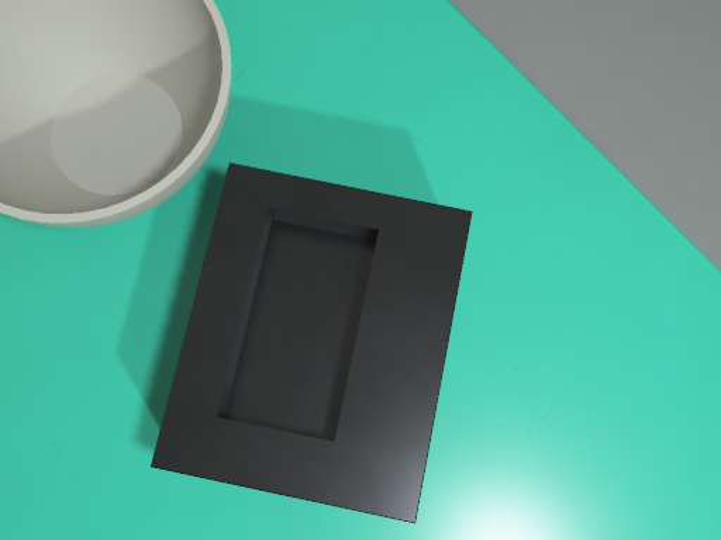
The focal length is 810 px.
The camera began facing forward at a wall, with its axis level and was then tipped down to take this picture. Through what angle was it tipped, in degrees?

77

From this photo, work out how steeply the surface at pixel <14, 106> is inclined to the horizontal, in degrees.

58

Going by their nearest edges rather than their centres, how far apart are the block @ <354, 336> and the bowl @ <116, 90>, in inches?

0.4

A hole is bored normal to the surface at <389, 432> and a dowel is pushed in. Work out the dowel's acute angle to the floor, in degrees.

90

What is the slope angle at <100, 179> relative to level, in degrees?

0

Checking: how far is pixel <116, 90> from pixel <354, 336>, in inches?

6.9

